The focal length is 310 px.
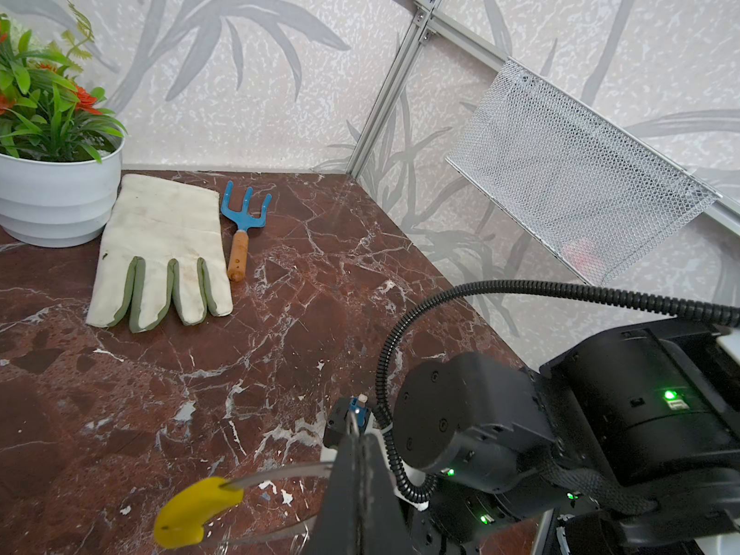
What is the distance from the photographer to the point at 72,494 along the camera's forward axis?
228 mm

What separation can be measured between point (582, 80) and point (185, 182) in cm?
70.3

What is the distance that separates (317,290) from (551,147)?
1.577 ft

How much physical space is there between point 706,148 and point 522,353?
1.451ft

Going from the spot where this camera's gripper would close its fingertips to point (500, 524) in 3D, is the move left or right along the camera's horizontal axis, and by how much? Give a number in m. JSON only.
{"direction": "right", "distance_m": 0.091}

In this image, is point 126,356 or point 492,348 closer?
point 126,356

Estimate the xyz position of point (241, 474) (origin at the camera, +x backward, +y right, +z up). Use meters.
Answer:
(-0.288, -0.121, -0.172)

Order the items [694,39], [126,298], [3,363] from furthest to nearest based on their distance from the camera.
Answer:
[694,39], [126,298], [3,363]

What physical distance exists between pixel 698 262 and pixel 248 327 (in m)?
0.696

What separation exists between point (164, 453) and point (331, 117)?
2.233ft

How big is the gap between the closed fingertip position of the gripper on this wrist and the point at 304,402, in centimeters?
29.3

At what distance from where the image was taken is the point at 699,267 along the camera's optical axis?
51.7 centimetres

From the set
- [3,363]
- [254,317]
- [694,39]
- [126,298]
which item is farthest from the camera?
[694,39]

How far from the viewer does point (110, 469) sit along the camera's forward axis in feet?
0.808

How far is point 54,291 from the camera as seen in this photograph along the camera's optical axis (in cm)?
30.9

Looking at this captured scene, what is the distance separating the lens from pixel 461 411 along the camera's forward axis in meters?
0.152

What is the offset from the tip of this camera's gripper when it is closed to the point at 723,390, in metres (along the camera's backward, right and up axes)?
(-0.065, 0.177, -0.001)

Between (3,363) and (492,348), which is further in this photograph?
(492,348)

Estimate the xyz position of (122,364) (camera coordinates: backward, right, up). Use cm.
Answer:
(-29.7, -24.3, -8.0)

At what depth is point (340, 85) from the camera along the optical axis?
0.682 metres

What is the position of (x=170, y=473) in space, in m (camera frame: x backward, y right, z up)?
(-0.263, -0.173, -0.158)

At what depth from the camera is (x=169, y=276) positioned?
0.359m

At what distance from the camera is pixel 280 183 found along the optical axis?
25.33 inches

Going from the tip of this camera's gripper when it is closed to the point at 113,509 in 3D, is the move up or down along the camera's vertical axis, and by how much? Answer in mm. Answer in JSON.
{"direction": "down", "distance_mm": 117}

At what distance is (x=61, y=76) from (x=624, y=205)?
2.414 ft

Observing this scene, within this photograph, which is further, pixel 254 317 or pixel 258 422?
pixel 254 317

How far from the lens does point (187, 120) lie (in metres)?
0.516
